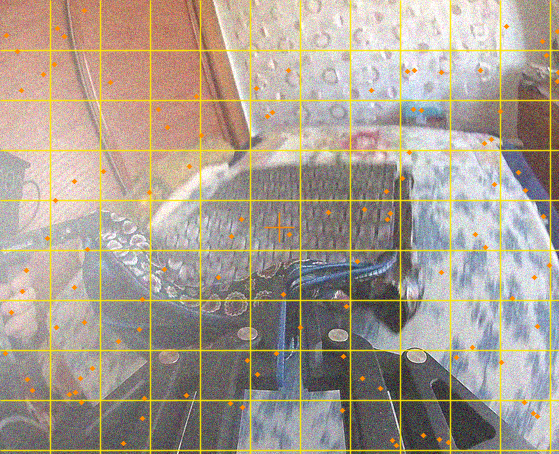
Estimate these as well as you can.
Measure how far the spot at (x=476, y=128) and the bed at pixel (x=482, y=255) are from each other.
191.7 cm
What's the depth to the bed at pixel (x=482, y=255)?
18.7 cm
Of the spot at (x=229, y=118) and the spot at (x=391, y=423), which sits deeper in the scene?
The spot at (x=229, y=118)
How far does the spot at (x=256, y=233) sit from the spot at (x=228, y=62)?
220.5 cm
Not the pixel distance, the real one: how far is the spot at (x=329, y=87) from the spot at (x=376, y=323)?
199.7 cm
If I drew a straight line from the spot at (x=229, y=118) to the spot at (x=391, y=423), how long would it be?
146.5 cm
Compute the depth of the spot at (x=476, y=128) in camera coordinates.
137.9 cm
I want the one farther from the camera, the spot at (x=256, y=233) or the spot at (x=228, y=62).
The spot at (x=228, y=62)
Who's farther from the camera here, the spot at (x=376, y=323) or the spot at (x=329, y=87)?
The spot at (x=329, y=87)
